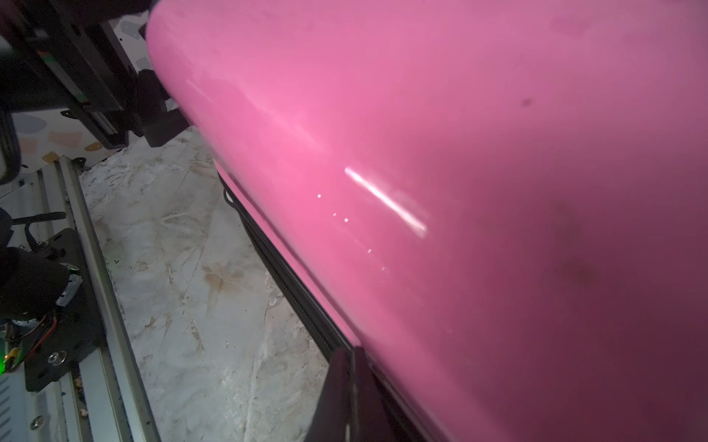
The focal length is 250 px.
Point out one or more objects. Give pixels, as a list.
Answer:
- black zippers (283, 279)

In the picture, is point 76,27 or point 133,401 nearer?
point 76,27

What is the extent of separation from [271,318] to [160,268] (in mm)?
169

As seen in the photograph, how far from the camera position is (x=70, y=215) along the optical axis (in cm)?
38.5

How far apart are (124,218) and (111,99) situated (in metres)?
0.282

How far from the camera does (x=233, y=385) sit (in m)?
0.231

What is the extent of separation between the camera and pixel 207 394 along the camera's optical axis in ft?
0.757

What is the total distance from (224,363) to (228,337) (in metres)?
0.022

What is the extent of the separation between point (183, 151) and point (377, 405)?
49.3 centimetres

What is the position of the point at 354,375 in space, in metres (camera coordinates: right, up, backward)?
(0.002, -0.044, -0.076)

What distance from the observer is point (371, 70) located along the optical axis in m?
0.061

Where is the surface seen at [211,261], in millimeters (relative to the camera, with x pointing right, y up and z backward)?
(-169, -47, -305)

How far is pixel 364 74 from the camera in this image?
0.061 meters

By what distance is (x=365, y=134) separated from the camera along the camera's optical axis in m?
0.058

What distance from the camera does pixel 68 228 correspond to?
357 mm

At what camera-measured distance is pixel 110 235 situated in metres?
0.352

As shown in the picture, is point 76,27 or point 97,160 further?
point 97,160

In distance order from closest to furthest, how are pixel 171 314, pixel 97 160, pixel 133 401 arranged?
1. pixel 133 401
2. pixel 171 314
3. pixel 97 160
